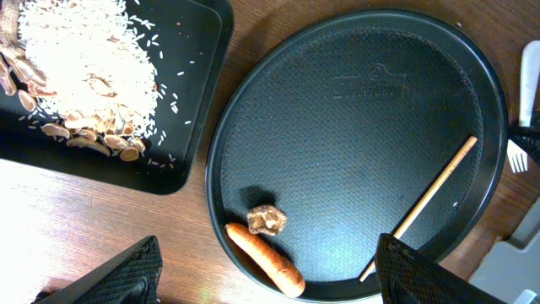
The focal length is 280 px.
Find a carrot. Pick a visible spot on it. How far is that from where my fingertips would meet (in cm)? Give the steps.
Where the fingertips would meet: at (267, 249), depth: about 9.5 cm
Carrot: at (278, 267), depth: about 32.7 cm
Forward = object depth - fingertip depth = 32.7 - 9.5 = 23.2 cm
Right of the fingertips: about 1.1 cm
Down from the fingertips: about 10.3 cm
Straight-line distance = sqrt(forward^2 + right^2 + down^2) = sqrt(23.2^2 + 1.1^2 + 10.3^2) = 25.4 cm
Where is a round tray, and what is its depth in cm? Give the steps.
Location: (359, 106)
Opposite edges: (214, 229), (496, 77)
Apparent span = sqrt((496 - 214)^2 + (229 - 77)^2) = 320 px
Actual span: about 36.2 cm
Distance from the camera = focal length * actual span / apparent span = 280 * 36.2 / 320 = 31.7 cm
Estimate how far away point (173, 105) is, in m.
0.272
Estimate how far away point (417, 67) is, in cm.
30.0
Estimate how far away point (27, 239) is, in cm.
29.6
